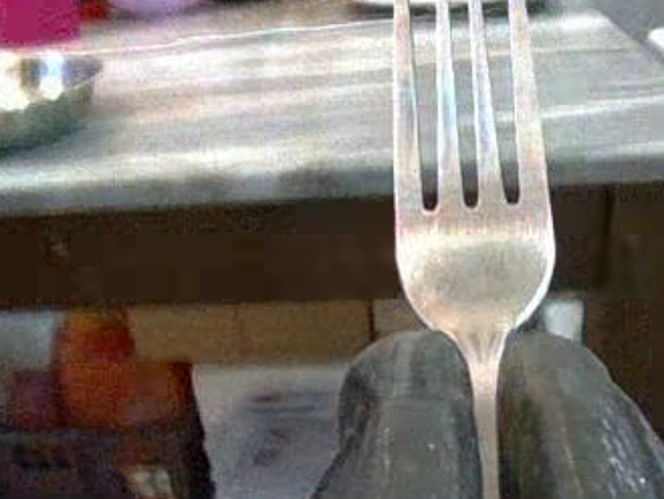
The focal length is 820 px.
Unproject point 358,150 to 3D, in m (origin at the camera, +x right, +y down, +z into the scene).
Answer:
(0.015, -0.054, 0.454)

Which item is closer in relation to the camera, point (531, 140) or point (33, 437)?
point (531, 140)

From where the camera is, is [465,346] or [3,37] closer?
[465,346]

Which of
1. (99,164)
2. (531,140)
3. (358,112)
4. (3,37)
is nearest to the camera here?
(531,140)

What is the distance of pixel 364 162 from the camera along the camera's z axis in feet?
1.460

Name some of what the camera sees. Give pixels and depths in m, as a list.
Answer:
- metal fork (477, 267): 0.117 m

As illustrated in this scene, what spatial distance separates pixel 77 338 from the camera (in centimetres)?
109.2

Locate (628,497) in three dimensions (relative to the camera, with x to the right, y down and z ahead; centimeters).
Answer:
(2.3, 1.9, 6.2)

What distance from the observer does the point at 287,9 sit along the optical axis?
0.906 meters

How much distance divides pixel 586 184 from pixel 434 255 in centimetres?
35.3

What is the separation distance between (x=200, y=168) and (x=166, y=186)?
0.071 ft

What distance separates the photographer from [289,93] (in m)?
0.576

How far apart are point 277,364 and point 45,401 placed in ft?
1.150

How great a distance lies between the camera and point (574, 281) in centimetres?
49.0

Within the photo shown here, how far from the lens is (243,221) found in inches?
18.58

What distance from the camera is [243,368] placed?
1.039 meters

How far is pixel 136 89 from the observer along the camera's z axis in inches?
24.32

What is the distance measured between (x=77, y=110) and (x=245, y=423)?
1.846ft
